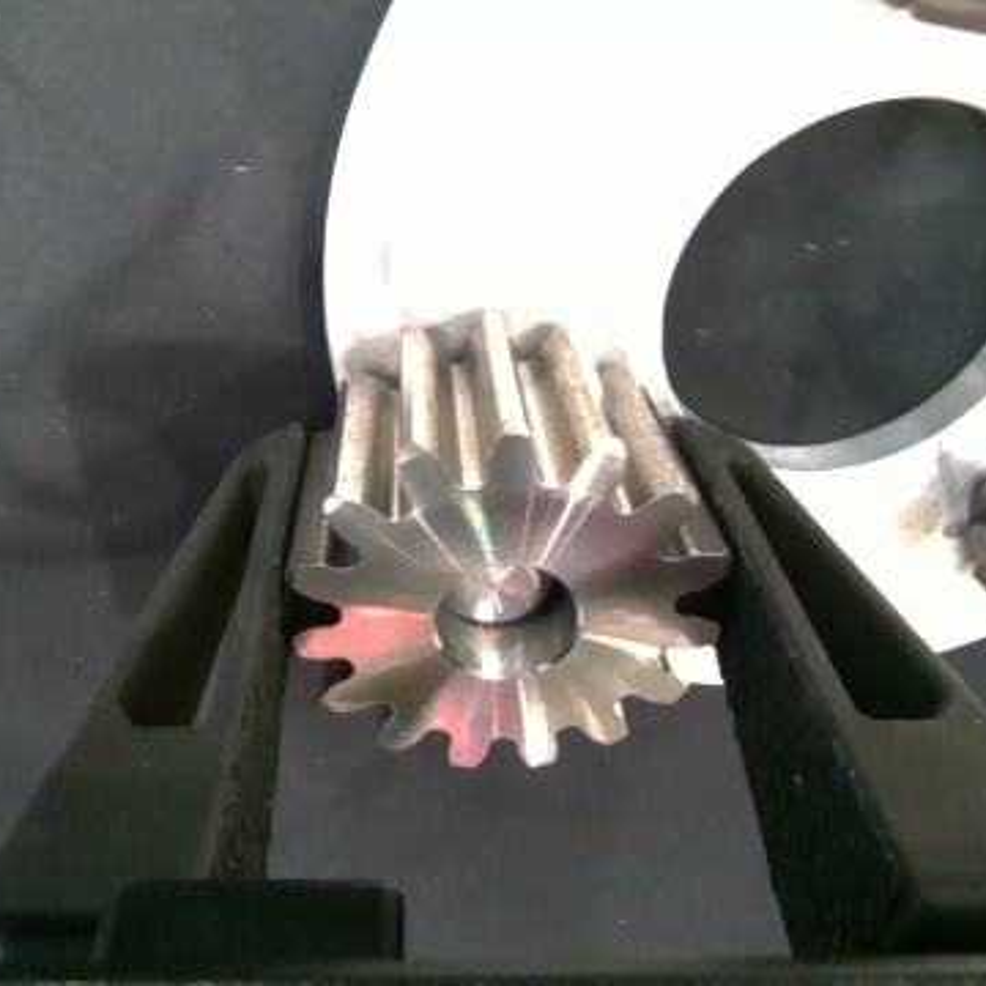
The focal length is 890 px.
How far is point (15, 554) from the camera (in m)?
0.146
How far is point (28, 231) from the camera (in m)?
0.116
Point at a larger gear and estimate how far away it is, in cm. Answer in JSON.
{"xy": [519, 543], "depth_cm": 9.7}
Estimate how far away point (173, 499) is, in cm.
14.0
